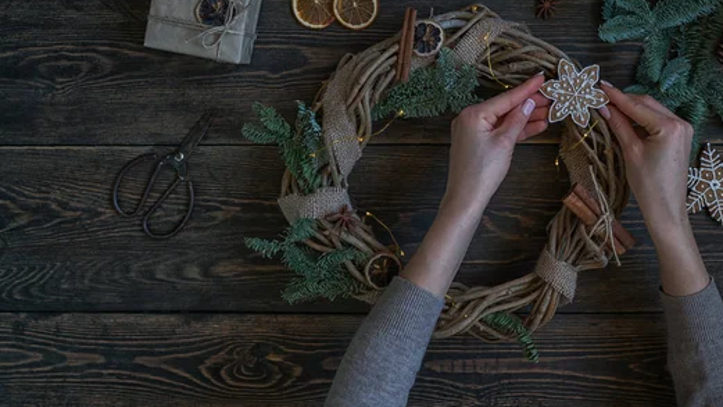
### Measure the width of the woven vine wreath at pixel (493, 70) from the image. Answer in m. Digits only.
0.359

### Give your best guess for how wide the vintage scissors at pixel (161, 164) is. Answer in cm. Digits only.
8.3

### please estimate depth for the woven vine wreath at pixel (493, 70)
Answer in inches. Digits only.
36.6

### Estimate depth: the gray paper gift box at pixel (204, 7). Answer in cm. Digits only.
94.6

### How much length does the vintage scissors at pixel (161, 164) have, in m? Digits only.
0.155

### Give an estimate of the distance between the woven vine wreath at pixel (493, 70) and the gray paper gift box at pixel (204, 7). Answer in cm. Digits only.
32.7

